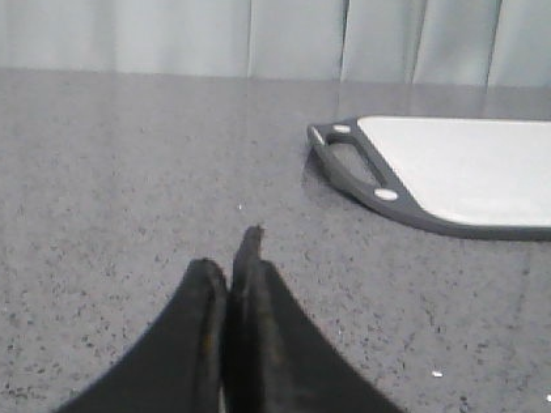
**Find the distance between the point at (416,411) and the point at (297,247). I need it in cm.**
13.4 cm.

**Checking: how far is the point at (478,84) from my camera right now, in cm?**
81.4 cm.

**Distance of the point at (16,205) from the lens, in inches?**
15.6 in.

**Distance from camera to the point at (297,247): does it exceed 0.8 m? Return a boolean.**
False

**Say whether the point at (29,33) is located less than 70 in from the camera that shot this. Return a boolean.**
True

